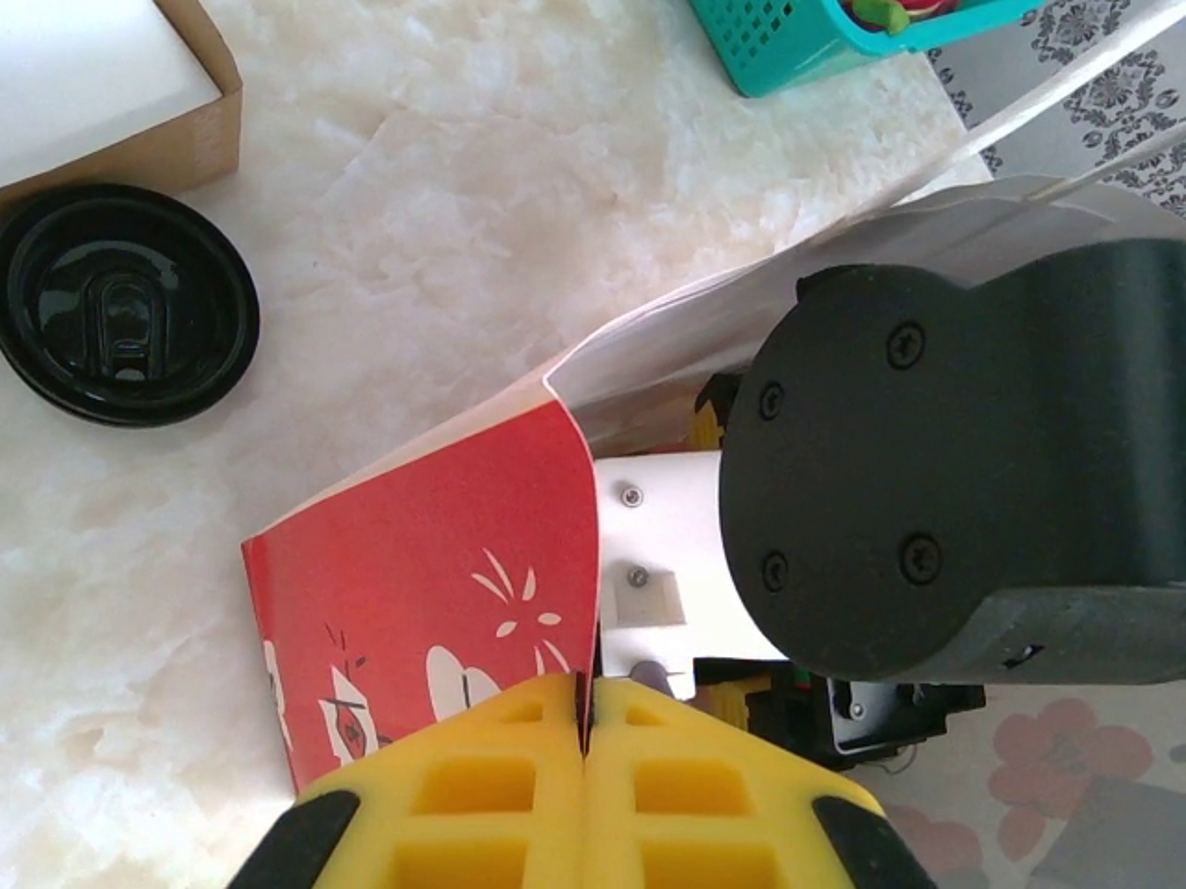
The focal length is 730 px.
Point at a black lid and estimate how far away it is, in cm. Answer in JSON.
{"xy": [130, 306], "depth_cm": 28.4}
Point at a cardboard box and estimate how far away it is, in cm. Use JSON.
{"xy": [182, 152], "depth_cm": 29.4}
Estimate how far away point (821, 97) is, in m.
0.541
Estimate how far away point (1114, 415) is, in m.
0.069
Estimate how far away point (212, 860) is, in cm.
27.9
